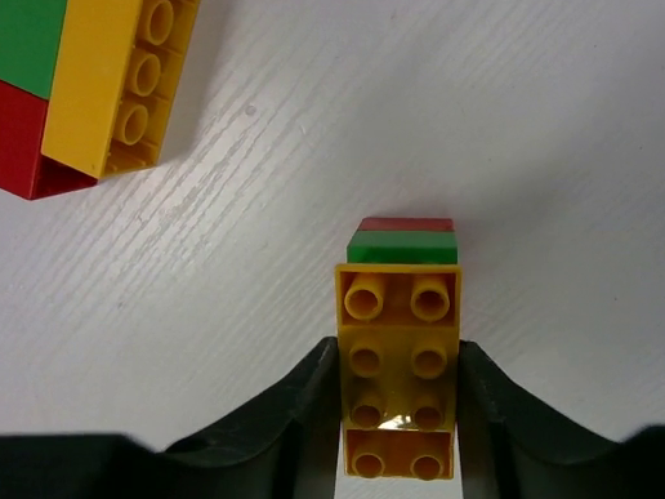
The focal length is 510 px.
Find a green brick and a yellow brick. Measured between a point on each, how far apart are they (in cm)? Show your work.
Green brick: at (370, 246), depth ≈ 14.1 cm
Yellow brick: at (129, 21), depth ≈ 13.5 cm
Difference in the image plane ≈ 8.9 cm
Depth difference = 14.1 - 13.5 = 0.6 cm
Straight-line distance = √(difference in the image plane² + depth difference²) = √(8.9² + 0.6²) = 8.9 cm
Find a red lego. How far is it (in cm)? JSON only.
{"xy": [23, 173], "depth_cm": 15.2}
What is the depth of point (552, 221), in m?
0.17
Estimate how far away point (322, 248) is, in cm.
18.4
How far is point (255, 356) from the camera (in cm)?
20.1
